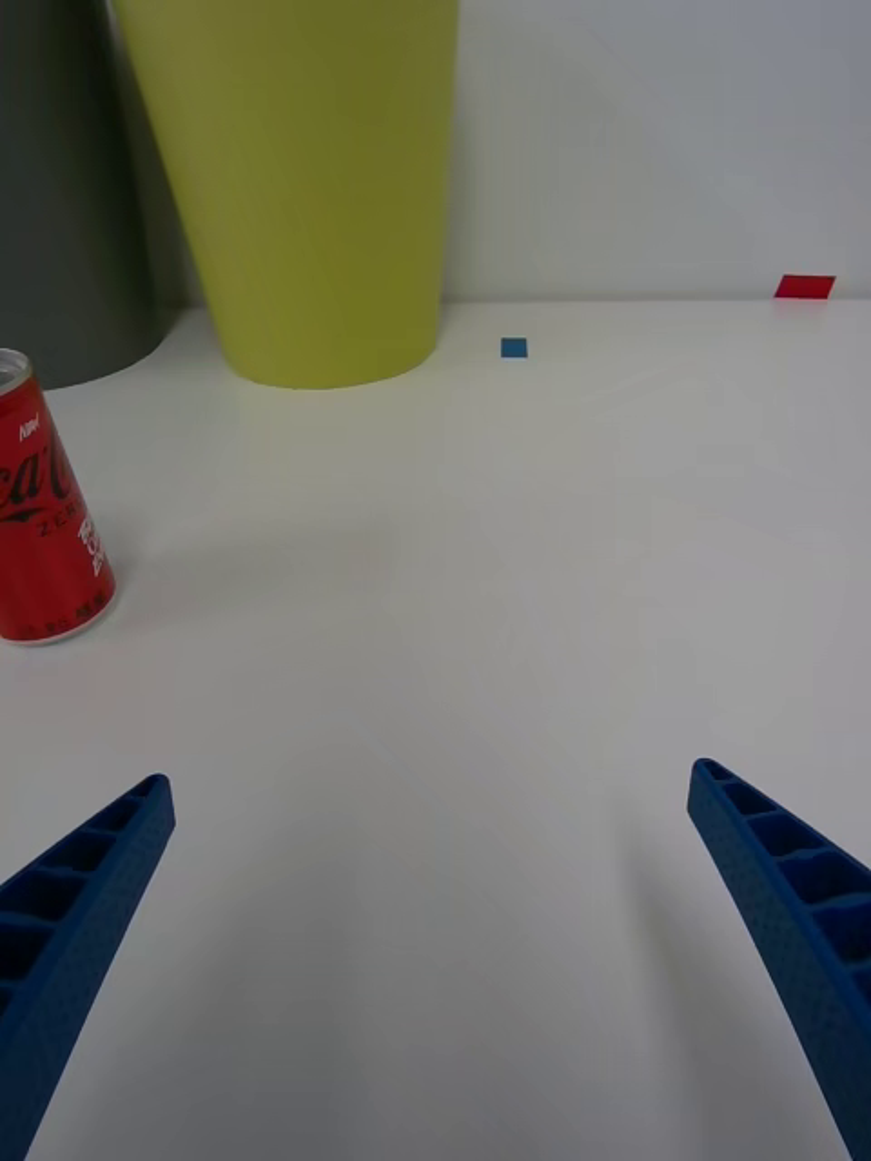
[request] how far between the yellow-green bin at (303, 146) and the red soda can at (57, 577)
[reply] About 26.2 cm
